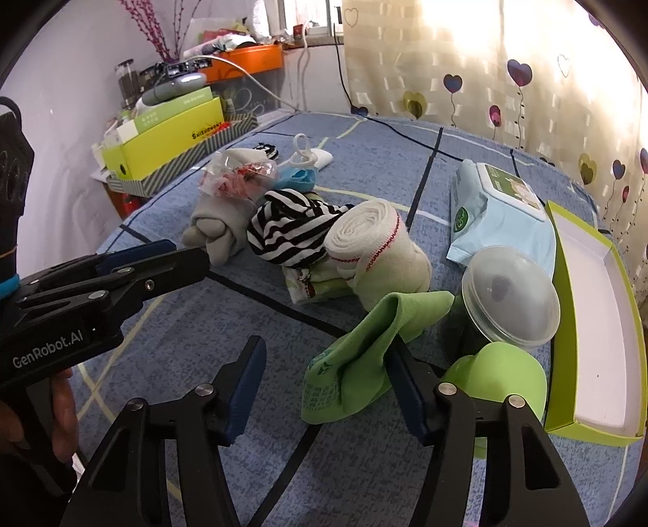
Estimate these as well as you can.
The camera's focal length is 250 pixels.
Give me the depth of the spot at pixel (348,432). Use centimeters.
12.3 centimetres
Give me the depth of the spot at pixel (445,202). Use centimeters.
25.5 centimetres
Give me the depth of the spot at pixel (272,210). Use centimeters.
17.0 centimetres
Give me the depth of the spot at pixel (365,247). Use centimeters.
11.6 centimetres
